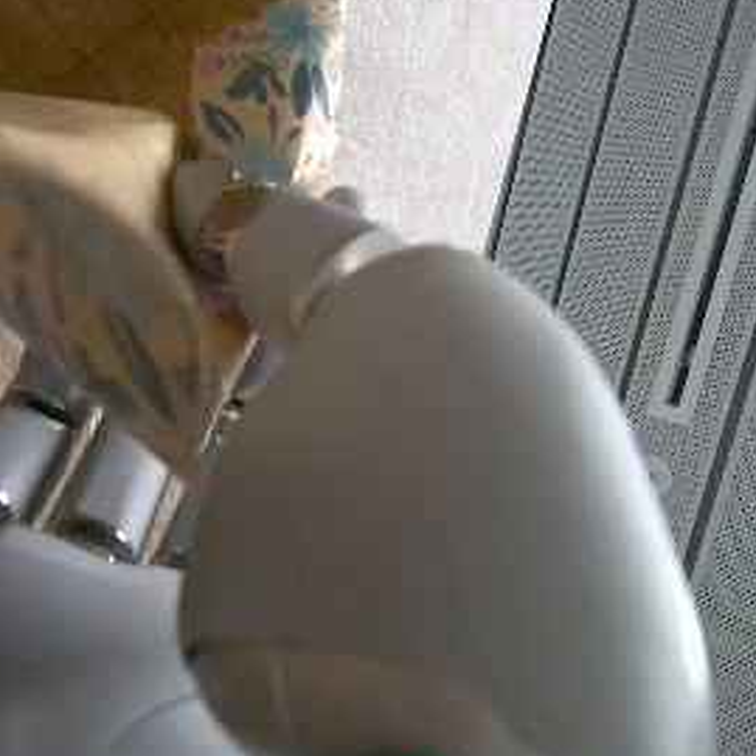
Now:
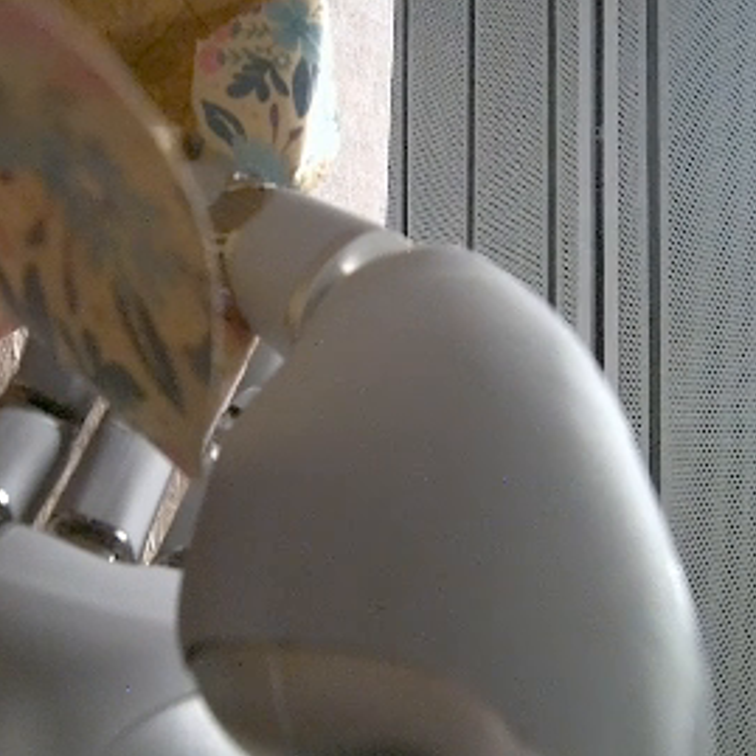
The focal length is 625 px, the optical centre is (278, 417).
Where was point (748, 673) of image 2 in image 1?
out of view
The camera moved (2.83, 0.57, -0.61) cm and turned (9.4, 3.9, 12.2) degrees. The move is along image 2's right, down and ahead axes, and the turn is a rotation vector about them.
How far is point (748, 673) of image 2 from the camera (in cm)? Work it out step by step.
Match in image 1: out of view, so can't triangulate
Depth by eye ≈ 102.8 cm
